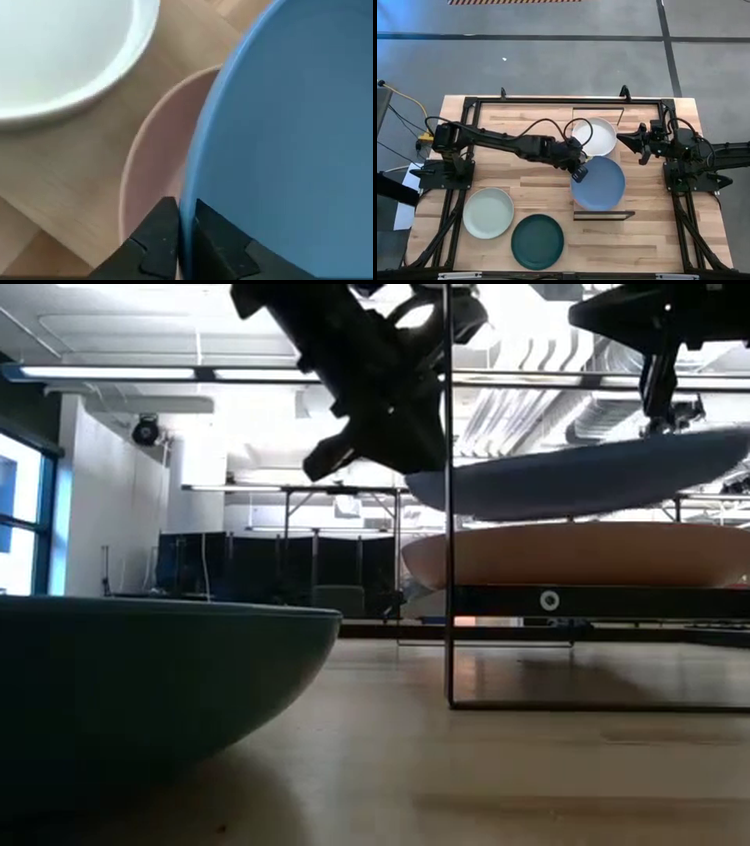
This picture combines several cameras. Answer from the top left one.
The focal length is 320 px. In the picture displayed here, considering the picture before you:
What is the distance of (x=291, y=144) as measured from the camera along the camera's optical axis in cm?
13.4

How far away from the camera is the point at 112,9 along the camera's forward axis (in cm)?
18.9

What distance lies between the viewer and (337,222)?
5.96 inches

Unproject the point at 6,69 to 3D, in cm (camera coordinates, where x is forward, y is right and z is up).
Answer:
(16.2, -9.4, 3.7)

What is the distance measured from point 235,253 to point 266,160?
0.07m

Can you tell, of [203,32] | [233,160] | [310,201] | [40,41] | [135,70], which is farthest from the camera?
[203,32]

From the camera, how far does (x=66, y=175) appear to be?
17.1 cm

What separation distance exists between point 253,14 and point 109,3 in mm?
174

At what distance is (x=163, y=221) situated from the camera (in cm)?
8.3

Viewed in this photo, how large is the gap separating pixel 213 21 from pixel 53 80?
0.13 metres

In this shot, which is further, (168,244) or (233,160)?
(233,160)

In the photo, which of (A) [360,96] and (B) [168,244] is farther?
(A) [360,96]

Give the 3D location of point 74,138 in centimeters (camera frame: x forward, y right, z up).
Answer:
(17.8, -6.3, 0.1)

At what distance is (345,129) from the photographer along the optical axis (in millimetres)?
149

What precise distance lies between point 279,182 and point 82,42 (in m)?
0.13

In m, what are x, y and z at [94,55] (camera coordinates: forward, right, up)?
(0.177, -0.051, 0.047)

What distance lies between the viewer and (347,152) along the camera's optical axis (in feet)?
0.50

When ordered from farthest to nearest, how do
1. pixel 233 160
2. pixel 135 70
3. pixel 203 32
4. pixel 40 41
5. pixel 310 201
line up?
pixel 203 32, pixel 135 70, pixel 40 41, pixel 310 201, pixel 233 160

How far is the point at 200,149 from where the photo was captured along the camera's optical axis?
94 mm

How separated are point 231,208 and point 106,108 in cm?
10.5

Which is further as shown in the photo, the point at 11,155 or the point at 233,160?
the point at 11,155

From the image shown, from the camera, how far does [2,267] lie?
0.18m

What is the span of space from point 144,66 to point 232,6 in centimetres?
14.6
